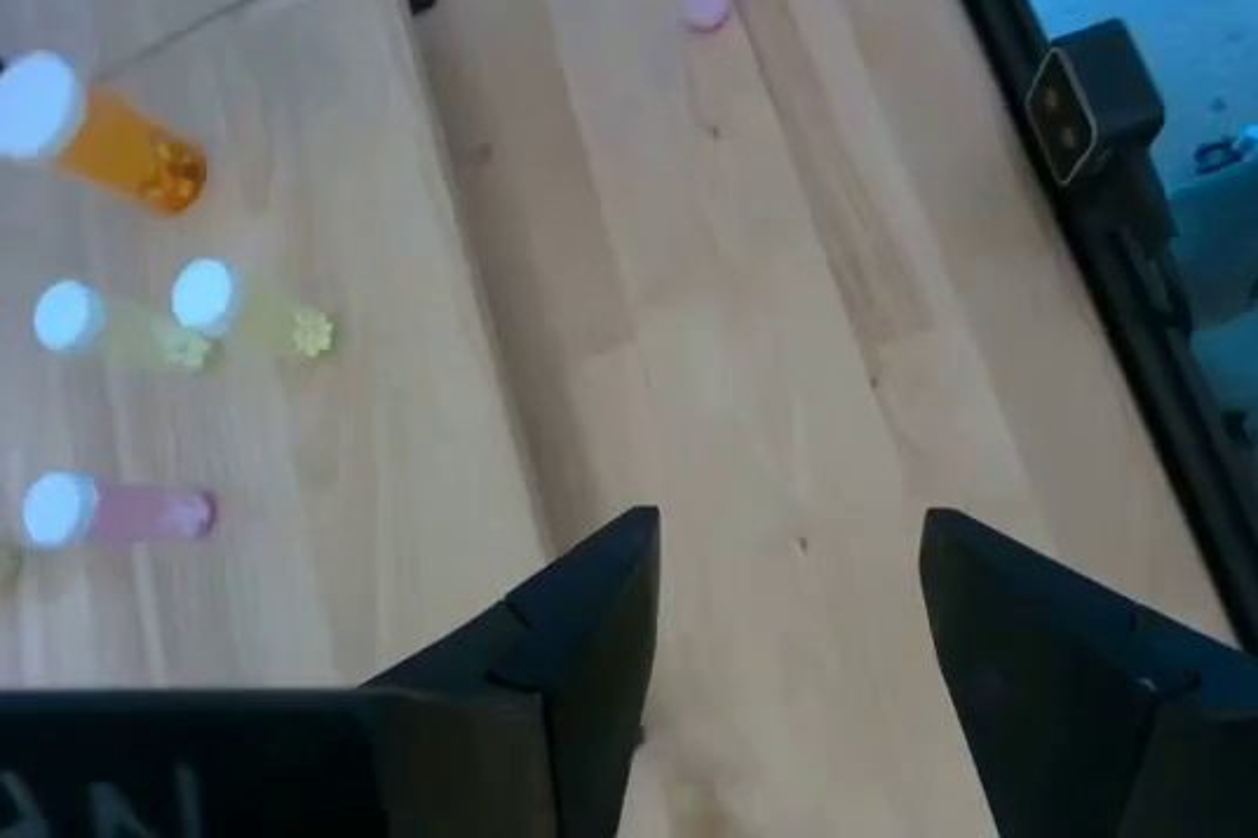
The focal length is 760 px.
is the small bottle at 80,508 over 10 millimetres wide yes
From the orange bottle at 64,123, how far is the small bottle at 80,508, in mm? 160
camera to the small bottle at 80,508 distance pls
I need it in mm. 282
